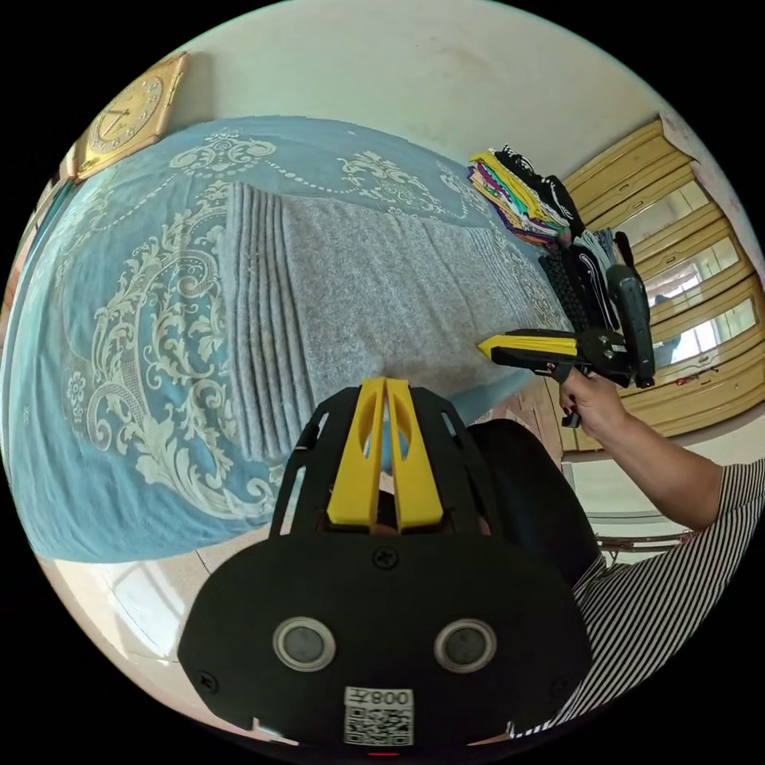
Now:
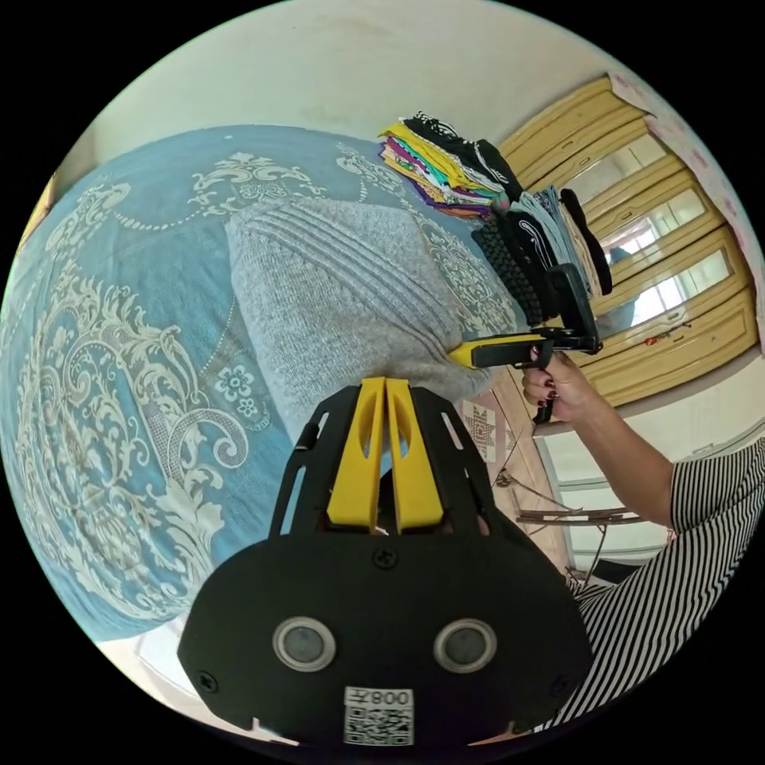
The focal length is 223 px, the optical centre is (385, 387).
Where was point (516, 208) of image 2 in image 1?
[578, 242]
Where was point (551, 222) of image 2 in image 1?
[605, 258]
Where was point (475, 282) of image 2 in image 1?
[541, 298]
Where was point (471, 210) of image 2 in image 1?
[540, 239]
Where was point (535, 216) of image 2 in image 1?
[593, 251]
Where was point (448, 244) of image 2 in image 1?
[523, 264]
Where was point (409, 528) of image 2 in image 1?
on the gripper
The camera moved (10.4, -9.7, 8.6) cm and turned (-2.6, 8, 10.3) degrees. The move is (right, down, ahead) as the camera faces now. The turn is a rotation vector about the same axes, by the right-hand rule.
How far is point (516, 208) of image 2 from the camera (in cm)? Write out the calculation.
In image 1: (578, 242)
Lens distortion: too large to triangulate
Depth ≈ 45.3 cm
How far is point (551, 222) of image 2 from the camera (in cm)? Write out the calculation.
In image 1: (605, 258)
Lens distortion: too large to triangulate
Depth ≈ 41.4 cm
